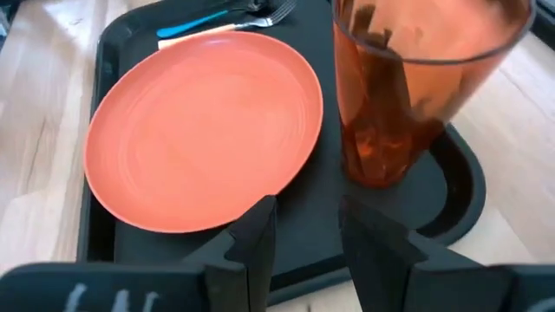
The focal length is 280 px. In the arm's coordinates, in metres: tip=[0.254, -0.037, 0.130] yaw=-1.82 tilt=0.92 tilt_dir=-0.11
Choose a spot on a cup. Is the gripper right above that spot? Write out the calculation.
Cup: pixel (421, 48)
Spot straight below the gripper: (320, 266)
Gap right in the picture ~ 0.077 m
Gap up in the picture ~ 0.115 m
Picture right, in the arm's axes = (cos(yaw), sin(yaw)) = (cos(-1.82), sin(-1.82)) = (-0.247, -0.969)
Picture up, in the arm's axes = (-sin(yaw), cos(yaw)) = (0.969, -0.247)
Move = gap right * picture right + gap up * picture up = 0.077 * (-0.247, -0.969) + 0.115 * (0.969, -0.247) = (0.092, -0.103) m
New position = tip + move = (0.254, -0.037) + (0.092, -0.103) = (0.346, -0.140) m
Distance to move = sqrt(0.092**2 + (-0.103)**2) = 0.138 m
Lined up (within 0.02 m)? 0.138 >= 0.02, so no
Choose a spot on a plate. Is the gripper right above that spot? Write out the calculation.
Plate: pixel (205, 126)
Spot straight below the gripper: (320, 266)
Gap right in the picture ~ -0.116 m
Gap up in the picture ~ 0.146 m
Picture right, in the arm's axes = (cos(yaw), sin(yaw)) = (cos(-1.82), sin(-1.82)) = (-0.247, -0.969)
Picture up, in the arm's axes = (-sin(yaw), cos(yaw)) = (0.969, -0.247)
Move = gap right * picture right + gap up * picture up = -0.116 * (-0.247, -0.969) + 0.146 * (0.969, -0.247) = (0.170, 0.076) m
New position = tip + move = (0.254, -0.037) + (0.170, 0.076) = (0.424, 0.039) m
Distance to move = sqrt(0.170**2 + 0.076**2) = 0.186 m
Lined up (within 0.02 m)? 0.186 >= 0.02, so no
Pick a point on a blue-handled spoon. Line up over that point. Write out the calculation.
Blue-handled spoon: pixel (165, 33)
Spot straight below the gripper: (320, 266)
Gap right in the picture ~ -0.208 m
Gap up in the picture ~ 0.334 m
Picture right, in the arm's axes = (cos(yaw), sin(yaw)) = (cos(-1.82), sin(-1.82)) = (-0.247, -0.969)
Picture up, in the arm's axes = (-sin(yaw), cos(yaw)) = (0.969, -0.247)
Move = gap right * picture right + gap up * picture up = -0.208 * (-0.247, -0.969) + 0.334 * (0.969, -0.247) = (0.375, 0.119) m
New position = tip + move = (0.254, -0.037) + (0.375, 0.119) = (0.629, 0.082) m
Distance to move = sqrt(0.375**2 + 0.119**2) = 0.393 m
Lined up before moving (within 0.02 m)? 0.393 >= 0.02, so no
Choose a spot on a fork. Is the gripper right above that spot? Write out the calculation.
Fork: pixel (264, 22)
Spot straight below the gripper: (320, 266)
Gap right in the picture ~ -0.055 m
Gap up in the picture ~ 0.325 m
Picture right, in the arm's axes = (cos(yaw), sin(yaw)) = (cos(-1.82), sin(-1.82)) = (-0.247, -0.969)
Picture up, in the arm's axes = (-sin(yaw), cos(yaw)) = (0.969, -0.247)
Move = gap right * picture right + gap up * picture up = -0.055 * (-0.247, -0.969) + 0.325 * (0.969, -0.247) = (0.329, -0.027) m
New position = tip + move = (0.254, -0.037) + (0.329, -0.027) = (0.583, -0.064) m
Distance to move = sqrt(0.329**2 + (-0.027)**2) = 0.330 m
Lined up (within 0.02 m)? 0.330 >= 0.02, so no
